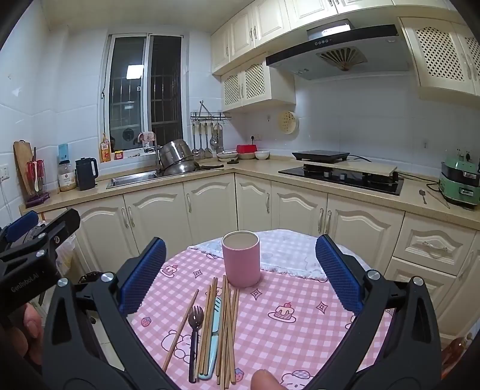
Q1. Is the pink cup at <241, 258> small enough across to fit a 10 cm opening?
1) No
2) Yes
A1. 2

Q2. What distance is the chopsticks at <226, 327> from the camera at?
1) 26 cm
2) 49 cm
A2. 1

Q3. distance the chopsticks at <226, 327> and the pink cup at <241, 258>
1) 7 cm
2) 15 cm
A3. 2

Q4. Estimate how far from the lens the pink cup at <241, 258> is.
1) 21 cm
2) 35 cm
A4. 2

